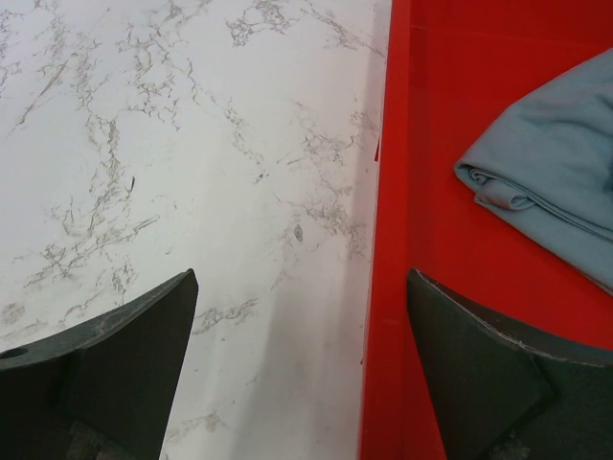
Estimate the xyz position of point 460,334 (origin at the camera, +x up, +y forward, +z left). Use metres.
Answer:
(-0.028, 0.100, -0.042)

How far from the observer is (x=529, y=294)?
0.750 ft

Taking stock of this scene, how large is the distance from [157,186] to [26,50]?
0.23 metres

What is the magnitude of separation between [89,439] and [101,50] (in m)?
0.38

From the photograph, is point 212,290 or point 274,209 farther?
point 274,209

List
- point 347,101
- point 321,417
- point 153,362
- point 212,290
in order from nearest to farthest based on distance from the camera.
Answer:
1. point 153,362
2. point 321,417
3. point 212,290
4. point 347,101

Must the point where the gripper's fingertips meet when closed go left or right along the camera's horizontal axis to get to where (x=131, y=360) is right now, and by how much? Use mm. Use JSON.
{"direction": "left", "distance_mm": 42}

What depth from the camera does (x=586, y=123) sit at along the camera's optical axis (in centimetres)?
25.9

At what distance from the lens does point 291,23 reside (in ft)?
1.27

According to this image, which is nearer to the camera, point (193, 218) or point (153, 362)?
point (153, 362)

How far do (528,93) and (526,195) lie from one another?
11.8 cm

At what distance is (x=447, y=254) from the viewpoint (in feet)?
0.79

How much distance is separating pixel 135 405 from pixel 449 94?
1.082 feet

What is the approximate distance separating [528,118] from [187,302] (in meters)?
0.28

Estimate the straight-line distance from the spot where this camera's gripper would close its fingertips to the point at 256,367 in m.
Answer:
0.08

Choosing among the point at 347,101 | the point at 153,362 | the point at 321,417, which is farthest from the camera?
the point at 347,101

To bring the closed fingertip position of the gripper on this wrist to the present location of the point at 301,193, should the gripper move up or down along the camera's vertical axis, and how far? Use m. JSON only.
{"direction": "up", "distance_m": 0.048}

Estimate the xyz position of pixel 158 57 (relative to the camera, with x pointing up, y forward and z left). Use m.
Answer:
(0.164, 0.351, 0.138)

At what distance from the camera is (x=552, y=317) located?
8.70 inches

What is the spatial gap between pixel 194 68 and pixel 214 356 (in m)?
0.26

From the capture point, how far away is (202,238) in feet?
0.81

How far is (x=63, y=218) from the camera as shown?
250 millimetres

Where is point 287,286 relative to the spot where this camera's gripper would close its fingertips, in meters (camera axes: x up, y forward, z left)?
(-0.013, 0.080, 0.008)

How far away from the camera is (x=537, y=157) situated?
0.838 ft

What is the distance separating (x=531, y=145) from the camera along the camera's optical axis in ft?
0.87

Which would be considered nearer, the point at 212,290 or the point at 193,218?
the point at 212,290

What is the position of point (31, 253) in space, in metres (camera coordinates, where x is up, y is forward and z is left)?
(-0.014, 0.236, 0.174)
